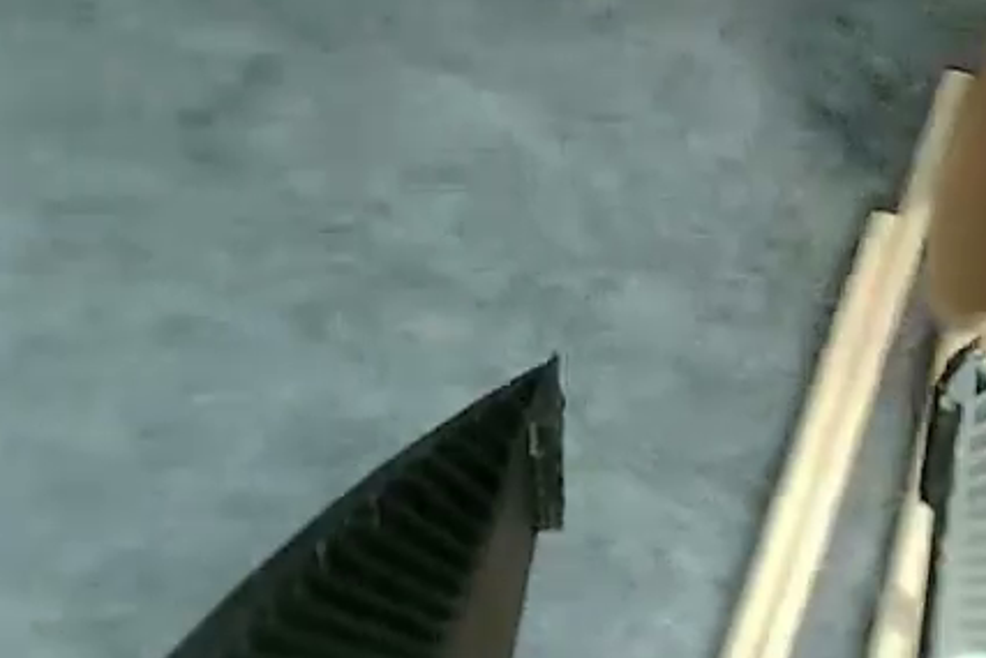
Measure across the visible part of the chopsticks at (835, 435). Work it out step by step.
True size ≈ 1.2 cm
Opposite edges: (797, 423), (860, 444)
Size in pixels = √((860 − 797)² + (444 − 423)²) = 66 px
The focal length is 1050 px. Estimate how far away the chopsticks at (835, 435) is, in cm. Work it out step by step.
Depth = focal length × true size / size in pixels = 1050 × 1.2 / 66 = 19.1 cm
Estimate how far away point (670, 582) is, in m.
0.202
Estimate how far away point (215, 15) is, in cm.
18.7
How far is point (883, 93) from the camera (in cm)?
18.9
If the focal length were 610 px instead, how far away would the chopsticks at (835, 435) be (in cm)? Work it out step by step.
Depth = focal length × true size / size in pixels = 610 × 1.2 / 66 = 11.1 cm
